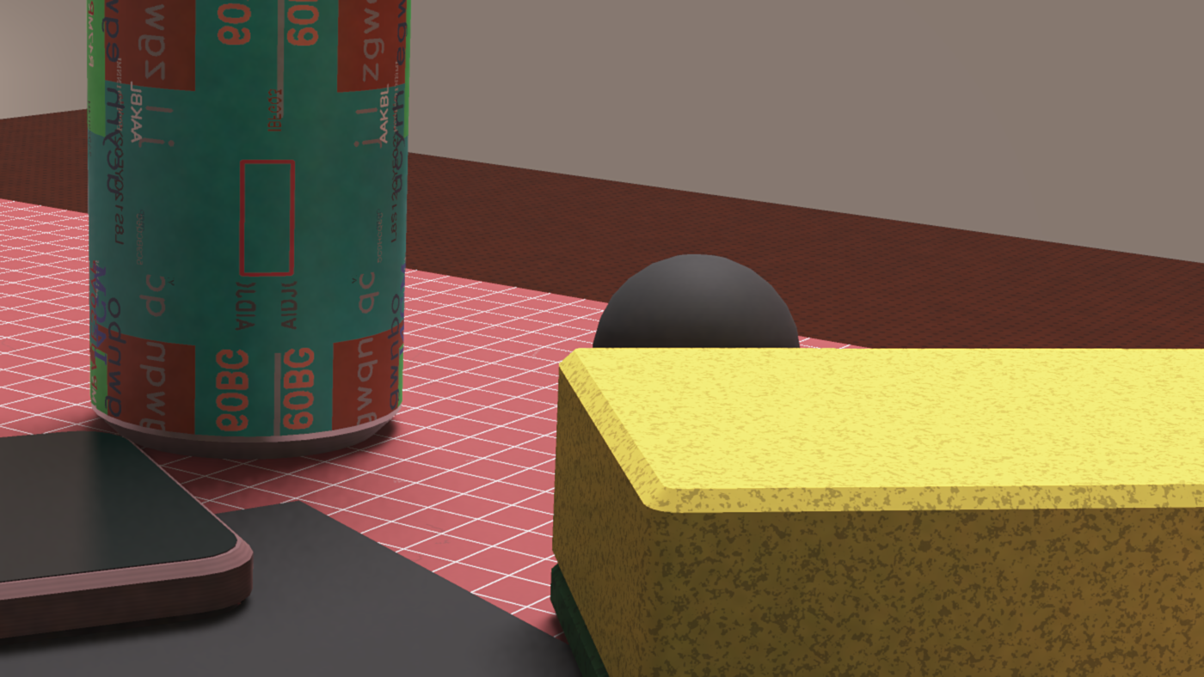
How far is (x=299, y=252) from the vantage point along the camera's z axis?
36.6 centimetres

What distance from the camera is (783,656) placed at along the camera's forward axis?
0.804 ft

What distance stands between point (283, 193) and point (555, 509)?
87mm

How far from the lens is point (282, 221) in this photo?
0.36 meters

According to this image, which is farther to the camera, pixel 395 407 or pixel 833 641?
pixel 395 407

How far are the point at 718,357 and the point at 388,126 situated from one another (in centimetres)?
9.7

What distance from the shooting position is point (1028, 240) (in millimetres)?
4850

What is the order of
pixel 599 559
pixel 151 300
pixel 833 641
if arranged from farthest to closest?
pixel 151 300 → pixel 599 559 → pixel 833 641

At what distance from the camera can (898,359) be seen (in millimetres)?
303

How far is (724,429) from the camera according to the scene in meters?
0.27

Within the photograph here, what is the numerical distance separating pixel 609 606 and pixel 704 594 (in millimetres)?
23

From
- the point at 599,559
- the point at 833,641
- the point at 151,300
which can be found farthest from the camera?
the point at 151,300

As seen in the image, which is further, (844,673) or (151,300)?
(151,300)

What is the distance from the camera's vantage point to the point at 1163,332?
4.01m

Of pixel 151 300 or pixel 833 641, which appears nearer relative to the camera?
pixel 833 641

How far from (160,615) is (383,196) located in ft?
0.34

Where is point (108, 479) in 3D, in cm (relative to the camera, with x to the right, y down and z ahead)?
(-7.0, 2.0, 32.8)

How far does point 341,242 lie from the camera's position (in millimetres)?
370

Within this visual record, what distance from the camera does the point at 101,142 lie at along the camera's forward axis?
0.37 m

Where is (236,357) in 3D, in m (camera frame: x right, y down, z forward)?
(-0.058, 0.003, 0.367)

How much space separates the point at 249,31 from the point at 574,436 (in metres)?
0.10

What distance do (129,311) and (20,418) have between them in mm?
38

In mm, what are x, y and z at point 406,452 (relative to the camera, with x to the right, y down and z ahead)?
(-33, 19, 384)
